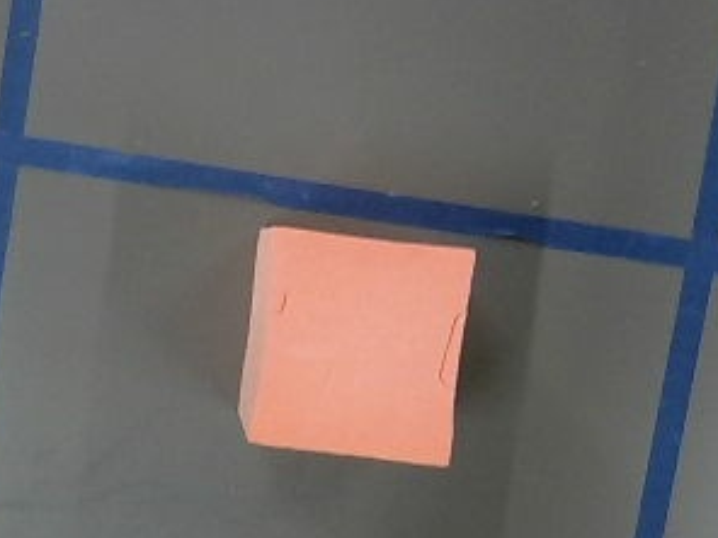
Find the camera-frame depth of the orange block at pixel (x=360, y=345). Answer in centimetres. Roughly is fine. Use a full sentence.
The camera is separated from the orange block at pixel (x=360, y=345) by 32 centimetres.
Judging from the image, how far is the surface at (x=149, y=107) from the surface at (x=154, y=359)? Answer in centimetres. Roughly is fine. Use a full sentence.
Measured point to point, the surface at (x=149, y=107) and the surface at (x=154, y=359) are 8 centimetres apart.
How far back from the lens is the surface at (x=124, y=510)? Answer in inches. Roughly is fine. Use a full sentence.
Measured from the camera, the surface at (x=124, y=510) is 15 inches away.
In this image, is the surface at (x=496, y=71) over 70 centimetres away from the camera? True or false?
False.
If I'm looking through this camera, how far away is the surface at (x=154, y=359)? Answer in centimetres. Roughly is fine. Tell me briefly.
The depth of the surface at (x=154, y=359) is 37 centimetres.
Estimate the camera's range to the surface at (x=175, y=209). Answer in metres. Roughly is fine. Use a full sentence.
From the viewpoint of this photo, the surface at (x=175, y=209) is 0.37 metres away.
